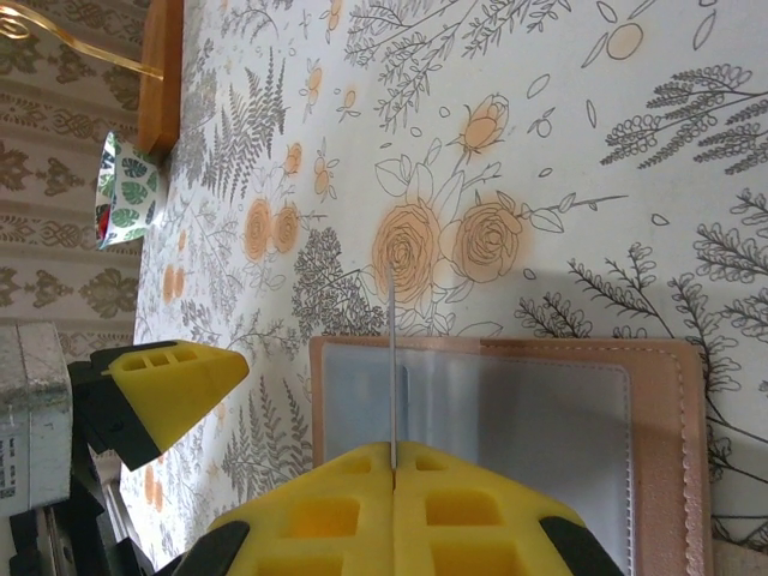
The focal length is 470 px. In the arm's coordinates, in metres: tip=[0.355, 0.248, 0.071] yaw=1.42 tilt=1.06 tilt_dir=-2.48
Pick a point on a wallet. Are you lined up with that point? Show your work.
Wallet: pixel (593, 423)
Where the gripper would land, going straight down: (551, 441)
Offset right in the picture ≈ 0.012 m
Offset up in the picture ≈ 0.005 m
Picture right, in the arm's axes = (cos(yaw), sin(yaw)) = (cos(1.42), sin(1.42)) = (0.150, 0.989)
Picture up, in the arm's axes = (-sin(yaw), cos(yaw)) = (-0.989, 0.150)
Move = offset right × picture right + offset up × picture up = 0.012 × (0.150, 0.989) + 0.005 × (-0.989, 0.150) = (-0.003, 0.013) m
Target = tip + move = (0.355, 0.248) + (-0.003, 0.013) = (0.352, 0.261) m
Length of the move = √((-0.003)² + 0.013²) = 0.013 m
Lined up (within 0.02 m)? 0.013 < 0.02, so yes
